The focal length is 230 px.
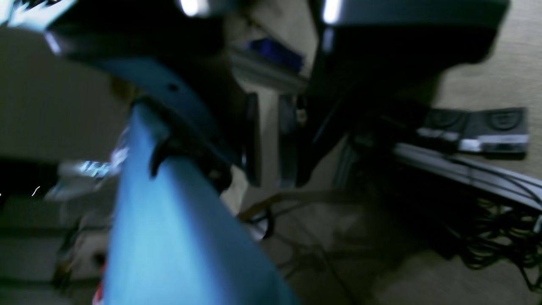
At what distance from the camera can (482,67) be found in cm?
57.6

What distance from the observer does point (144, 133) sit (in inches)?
17.14

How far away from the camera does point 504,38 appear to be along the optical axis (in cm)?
54.1

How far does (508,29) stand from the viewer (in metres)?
0.533

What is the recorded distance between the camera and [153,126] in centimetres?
43.0

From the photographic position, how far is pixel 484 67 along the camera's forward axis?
1.876 ft
